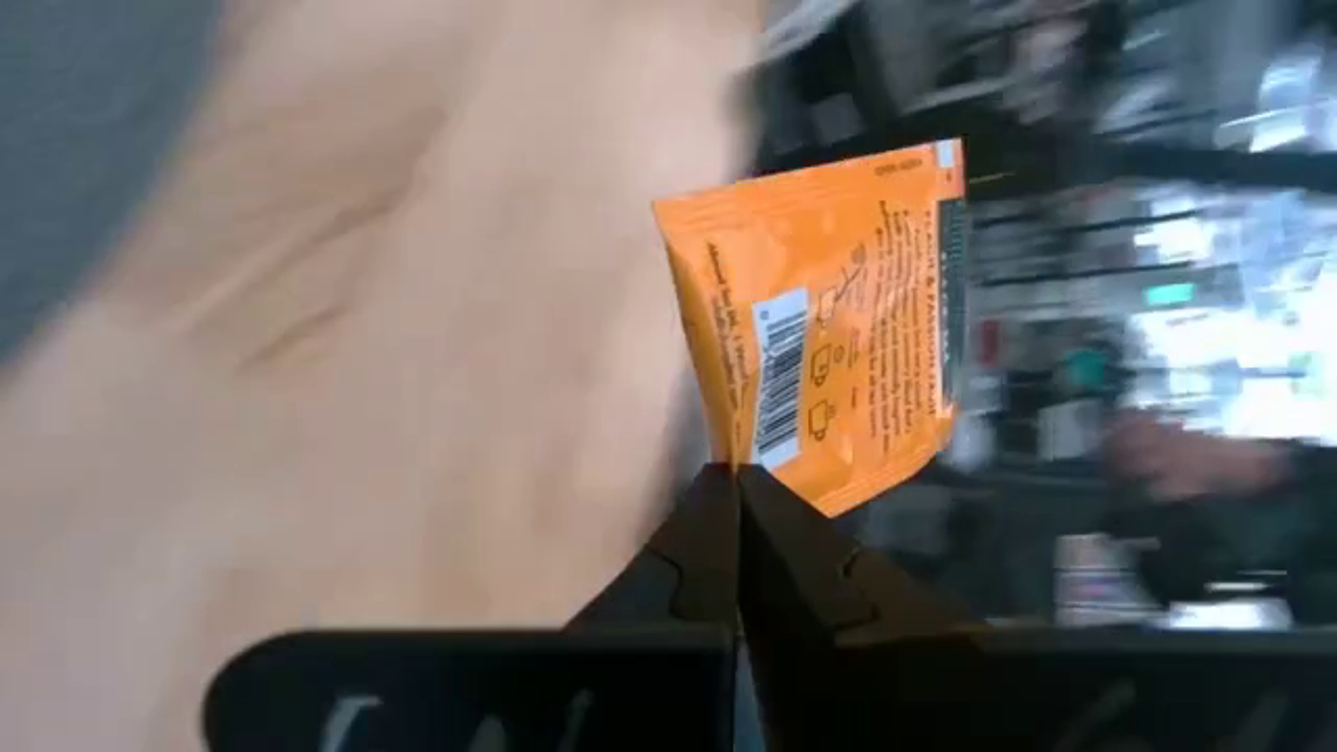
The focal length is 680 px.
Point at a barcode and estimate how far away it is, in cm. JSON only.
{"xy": [778, 314], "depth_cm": 10.5}
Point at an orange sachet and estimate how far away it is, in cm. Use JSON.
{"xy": [819, 249], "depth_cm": 11.0}
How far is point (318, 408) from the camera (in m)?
0.143
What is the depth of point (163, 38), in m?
0.119
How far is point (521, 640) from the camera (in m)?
0.036
